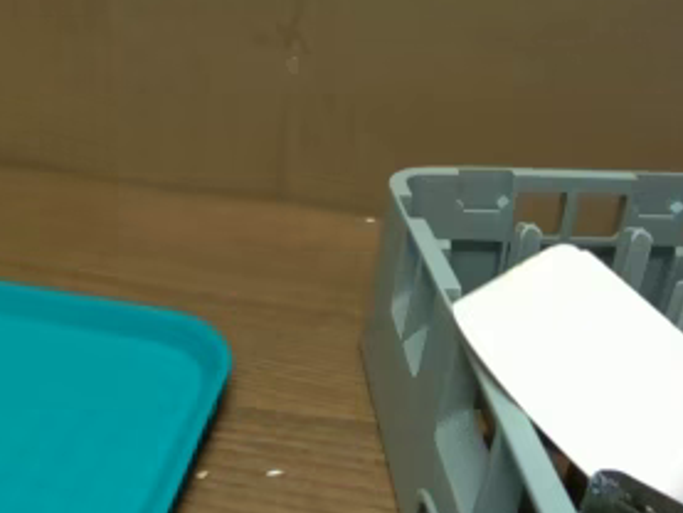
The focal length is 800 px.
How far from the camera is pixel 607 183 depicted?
1.557ft

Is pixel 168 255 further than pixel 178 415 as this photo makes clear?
Yes

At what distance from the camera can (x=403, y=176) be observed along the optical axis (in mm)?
452

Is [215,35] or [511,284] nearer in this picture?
[511,284]

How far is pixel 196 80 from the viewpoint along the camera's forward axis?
0.620 meters

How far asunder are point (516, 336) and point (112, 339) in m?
0.250

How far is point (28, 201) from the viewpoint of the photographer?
617mm

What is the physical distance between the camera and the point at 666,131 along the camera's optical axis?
0.593m

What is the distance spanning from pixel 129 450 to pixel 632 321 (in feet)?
0.737

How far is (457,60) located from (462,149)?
0.218ft

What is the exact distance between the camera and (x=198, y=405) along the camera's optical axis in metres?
0.401

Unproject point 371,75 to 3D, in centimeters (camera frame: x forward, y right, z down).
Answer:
(60.1, 2.0, -13.5)

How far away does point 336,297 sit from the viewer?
53.3cm

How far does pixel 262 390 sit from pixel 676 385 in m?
0.220

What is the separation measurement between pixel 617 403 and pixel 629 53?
0.368 metres

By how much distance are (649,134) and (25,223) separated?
45.4 centimetres

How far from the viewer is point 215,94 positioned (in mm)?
624

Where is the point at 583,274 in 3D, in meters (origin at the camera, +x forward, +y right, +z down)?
(0.312, 0.085, 0.006)

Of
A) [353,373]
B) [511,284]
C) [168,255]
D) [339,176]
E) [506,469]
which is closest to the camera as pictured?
[506,469]

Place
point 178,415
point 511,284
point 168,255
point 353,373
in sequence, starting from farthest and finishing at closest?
point 168,255
point 353,373
point 178,415
point 511,284

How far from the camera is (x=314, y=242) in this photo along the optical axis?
0.600 metres

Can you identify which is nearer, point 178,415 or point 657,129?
point 178,415

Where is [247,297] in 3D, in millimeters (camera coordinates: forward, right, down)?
(521, -62, 26)
